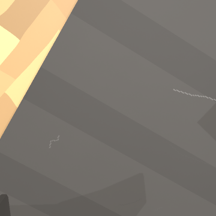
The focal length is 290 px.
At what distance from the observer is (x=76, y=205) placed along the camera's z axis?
154mm

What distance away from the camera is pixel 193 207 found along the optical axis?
0.15m

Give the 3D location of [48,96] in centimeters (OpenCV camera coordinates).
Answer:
(-3.0, -0.6, 14.6)

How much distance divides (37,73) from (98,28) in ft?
0.12

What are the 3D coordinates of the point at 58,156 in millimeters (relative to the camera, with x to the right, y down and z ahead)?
(-26, 25, 150)

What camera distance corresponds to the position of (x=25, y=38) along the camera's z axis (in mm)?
144

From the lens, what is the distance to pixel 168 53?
0.14 meters

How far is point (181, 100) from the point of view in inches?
5.79

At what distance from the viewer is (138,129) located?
0.15 metres

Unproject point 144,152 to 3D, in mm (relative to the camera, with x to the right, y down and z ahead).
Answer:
(19, 23, 151)

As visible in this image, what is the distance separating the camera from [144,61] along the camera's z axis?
5.68 inches

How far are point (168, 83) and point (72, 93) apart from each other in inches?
1.96

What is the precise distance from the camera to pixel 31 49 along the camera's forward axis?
145 millimetres

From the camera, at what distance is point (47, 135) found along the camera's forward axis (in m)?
0.15
